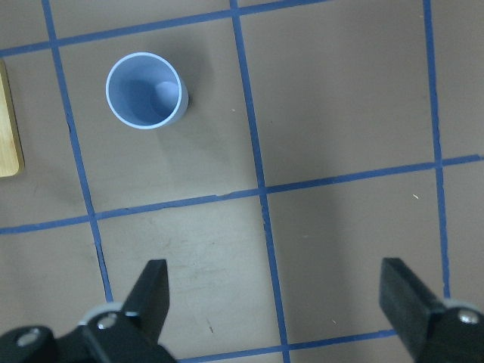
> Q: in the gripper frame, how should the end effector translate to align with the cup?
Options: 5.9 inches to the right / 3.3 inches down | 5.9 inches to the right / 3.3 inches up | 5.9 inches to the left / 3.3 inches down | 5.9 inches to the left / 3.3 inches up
5.9 inches to the left / 3.3 inches up
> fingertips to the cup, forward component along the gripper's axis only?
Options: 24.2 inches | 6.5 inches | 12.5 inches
12.5 inches
